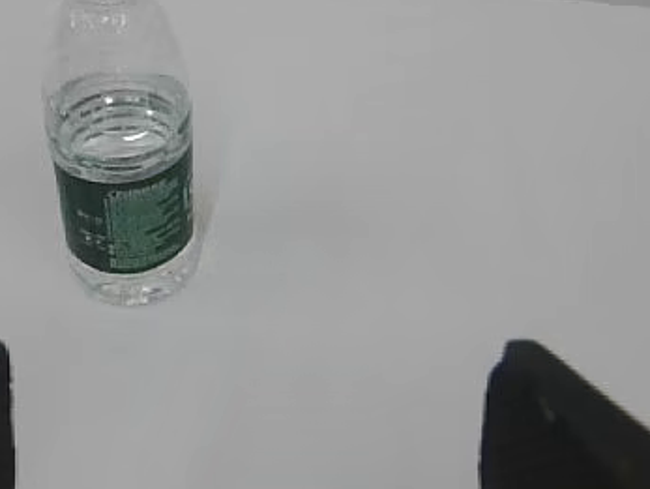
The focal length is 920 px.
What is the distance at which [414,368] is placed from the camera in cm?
40.1

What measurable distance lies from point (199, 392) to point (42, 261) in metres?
0.107

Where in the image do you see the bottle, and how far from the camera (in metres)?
[122,169], 0.355 metres

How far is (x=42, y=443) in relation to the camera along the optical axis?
365 millimetres

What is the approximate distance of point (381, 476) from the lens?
364mm

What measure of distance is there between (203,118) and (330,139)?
0.073m

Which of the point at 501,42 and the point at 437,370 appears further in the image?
the point at 501,42

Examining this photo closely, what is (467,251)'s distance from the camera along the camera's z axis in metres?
0.450

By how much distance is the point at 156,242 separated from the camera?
387mm

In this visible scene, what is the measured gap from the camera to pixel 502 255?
1.479 ft

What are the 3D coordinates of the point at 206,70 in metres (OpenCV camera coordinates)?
(-0.071, -0.104, 0.542)

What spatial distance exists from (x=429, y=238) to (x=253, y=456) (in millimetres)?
147

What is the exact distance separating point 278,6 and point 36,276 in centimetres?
26.2

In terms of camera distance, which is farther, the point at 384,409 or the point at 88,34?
the point at 384,409

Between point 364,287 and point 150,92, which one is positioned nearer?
point 150,92

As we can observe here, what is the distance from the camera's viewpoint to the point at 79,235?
0.383m

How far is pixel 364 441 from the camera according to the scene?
0.374m

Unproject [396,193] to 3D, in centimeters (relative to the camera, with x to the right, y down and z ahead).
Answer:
(3.7, -2.6, 47.7)
